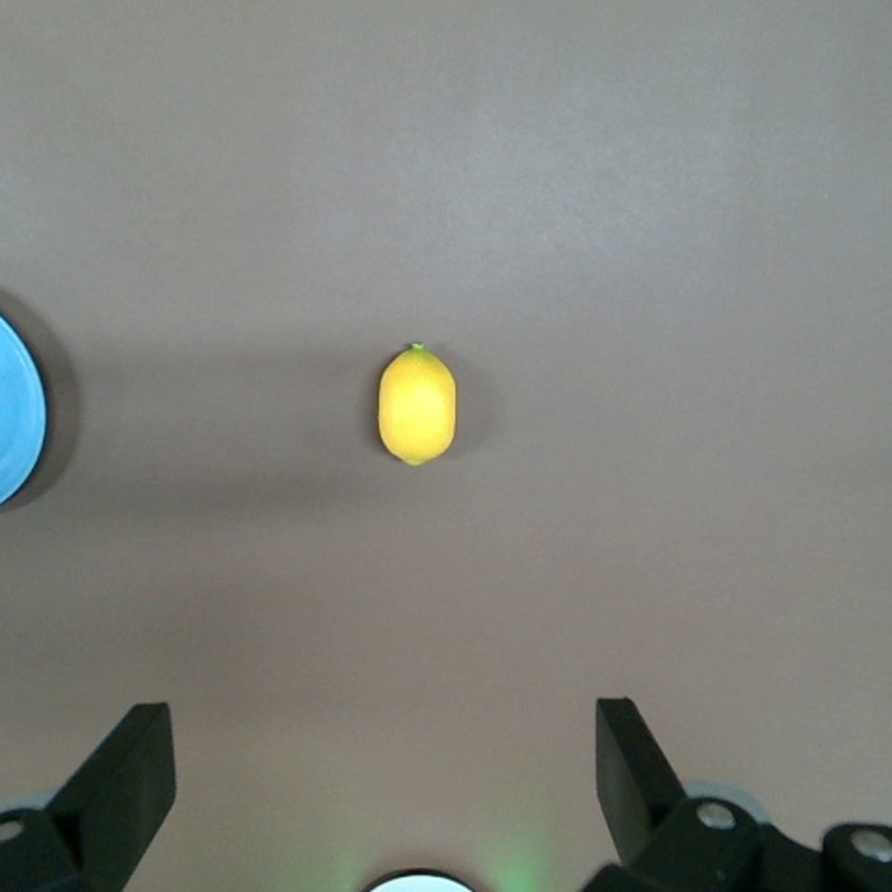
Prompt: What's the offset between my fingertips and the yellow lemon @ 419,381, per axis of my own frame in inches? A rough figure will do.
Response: Right: 0 inches, up: 3 inches and forward: 15 inches

